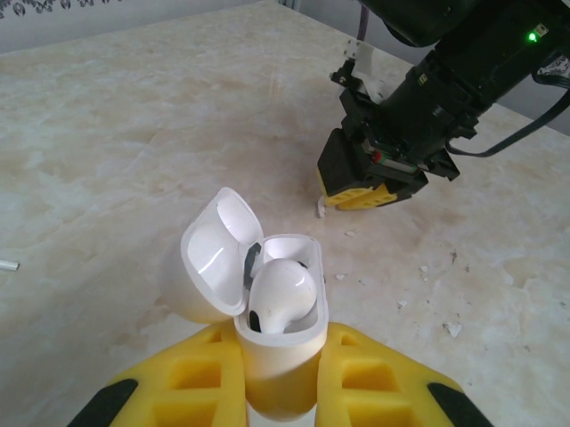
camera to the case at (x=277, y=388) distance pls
3.0 in

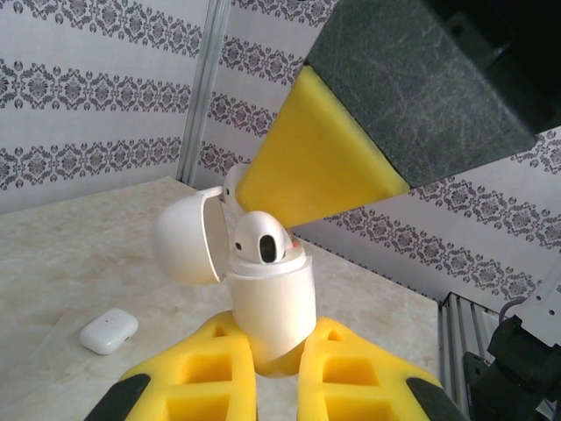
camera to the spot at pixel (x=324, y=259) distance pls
29.0 in

